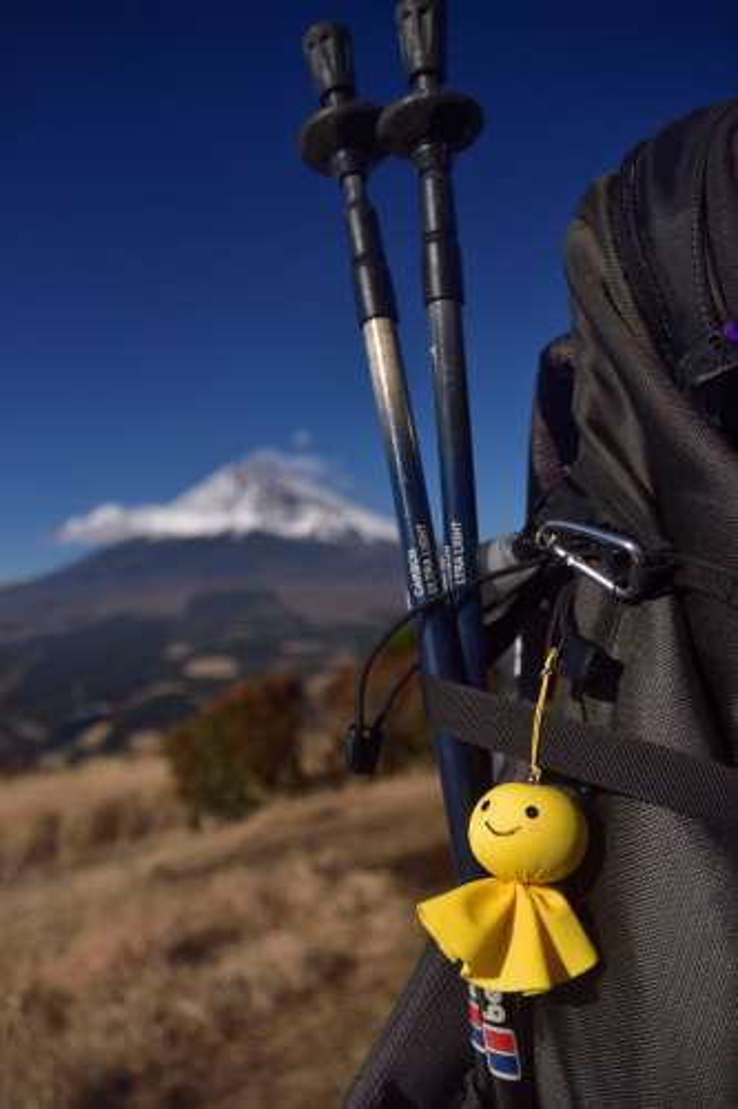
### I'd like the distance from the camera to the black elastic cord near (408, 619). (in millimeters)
580 mm

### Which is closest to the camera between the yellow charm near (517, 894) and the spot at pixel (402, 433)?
The yellow charm near (517, 894)

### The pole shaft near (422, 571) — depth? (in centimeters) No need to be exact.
58 cm

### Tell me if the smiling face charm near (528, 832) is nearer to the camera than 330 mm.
No

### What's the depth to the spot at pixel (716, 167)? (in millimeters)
516 mm

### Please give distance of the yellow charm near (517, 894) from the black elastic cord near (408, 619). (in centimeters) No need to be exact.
14 cm

